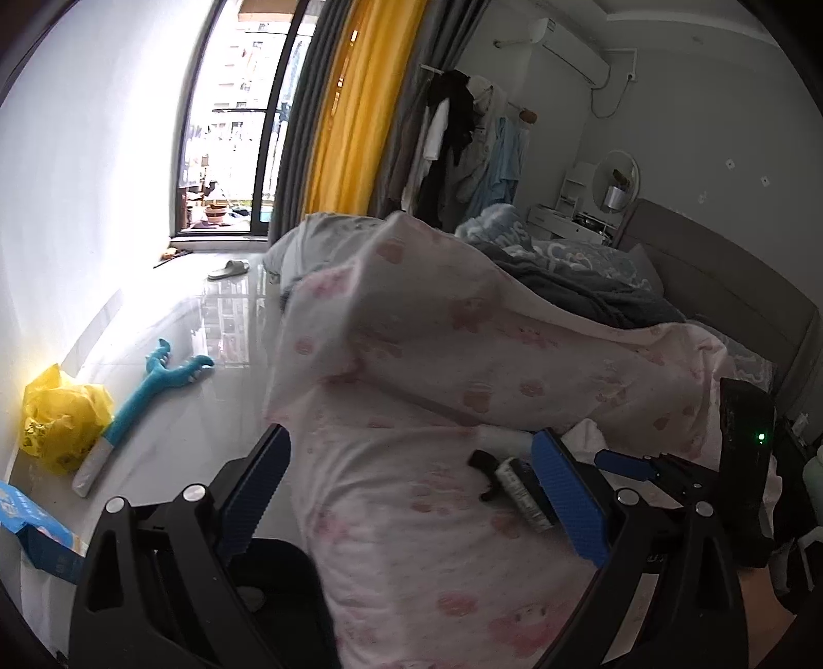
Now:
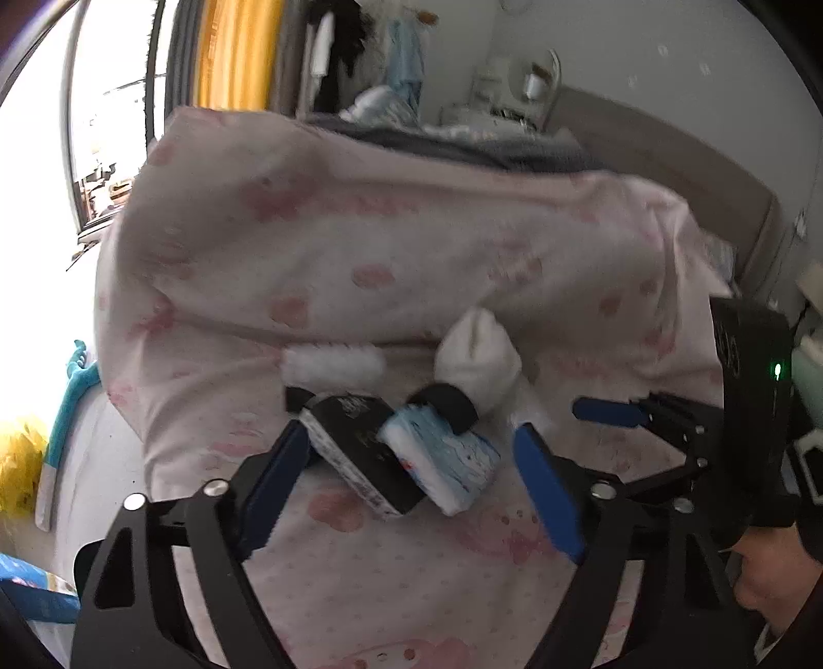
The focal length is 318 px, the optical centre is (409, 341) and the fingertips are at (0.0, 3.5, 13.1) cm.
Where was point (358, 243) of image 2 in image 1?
[523, 363]
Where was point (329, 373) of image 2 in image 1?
[506, 446]
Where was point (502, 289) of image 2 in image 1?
[602, 408]
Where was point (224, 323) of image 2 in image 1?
[412, 395]
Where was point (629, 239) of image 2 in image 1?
[681, 376]
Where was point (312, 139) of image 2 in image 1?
[499, 276]
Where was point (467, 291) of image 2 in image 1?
[583, 406]
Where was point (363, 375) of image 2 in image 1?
[523, 449]
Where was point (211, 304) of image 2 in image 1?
[415, 381]
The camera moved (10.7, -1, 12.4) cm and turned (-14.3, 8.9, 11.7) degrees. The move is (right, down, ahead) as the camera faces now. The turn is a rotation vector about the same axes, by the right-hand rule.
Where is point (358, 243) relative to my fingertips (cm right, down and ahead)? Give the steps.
In image 1: (523, 363)
Lens distortion: too large to triangulate
Estimated depth ≈ 22.5 cm
Right of the camera ≈ -3.7 cm
Down from the camera ≈ -7.2 cm
From the fingertips = (right, down, depth) − fingertips = (-3.7, -7.2, 22.5) − (0.0, 3.5, 13.1) = (-3.7, -10.7, 9.4) cm
Between the fingers? no
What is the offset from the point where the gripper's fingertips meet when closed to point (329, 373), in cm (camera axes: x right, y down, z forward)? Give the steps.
In image 1: (506, 446)
Lens distortion: too large to triangulate
Estimated depth ≈ 18.8 cm
Right of the camera = (x − centre x) × depth / focal length = (329 − 409) × 18.8 / 318 = -4.7 cm
Down from the camera = (y − centre y) × depth / focal length = (373 − 341) × 18.8 / 318 = 1.9 cm
From the fingertips = (right, down, depth) − fingertips = (-4.7, 1.9, 18.8) − (0.0, 3.5, 13.1) = (-4.7, -1.6, 5.7) cm
Between the fingers? no
